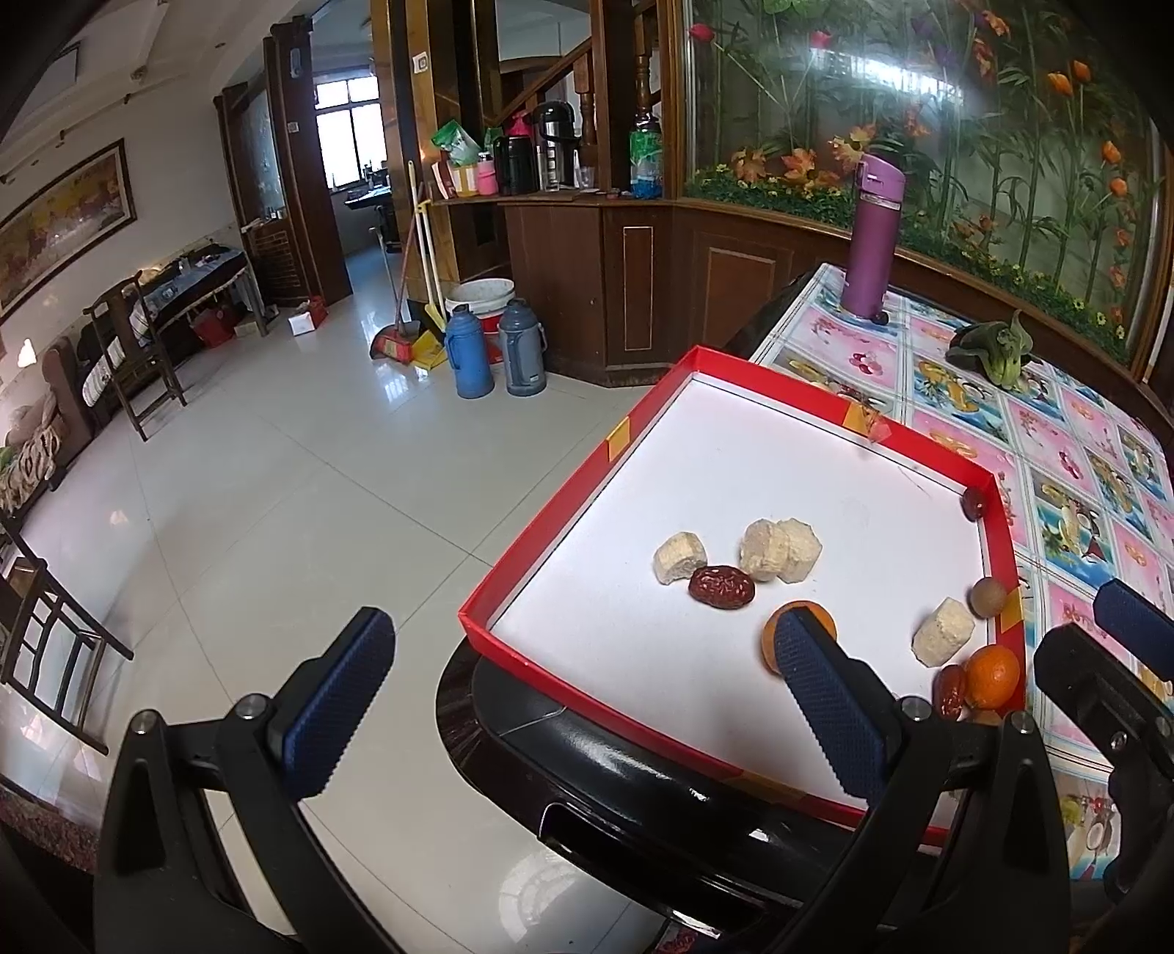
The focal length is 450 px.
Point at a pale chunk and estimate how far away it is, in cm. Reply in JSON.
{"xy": [682, 555], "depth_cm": 19.4}
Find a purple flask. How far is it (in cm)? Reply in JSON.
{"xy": [878, 180], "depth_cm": 36.4}
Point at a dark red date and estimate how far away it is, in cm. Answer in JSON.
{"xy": [947, 677], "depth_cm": 14.8}
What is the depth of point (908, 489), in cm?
25.7
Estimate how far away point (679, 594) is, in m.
0.204
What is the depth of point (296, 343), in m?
2.374
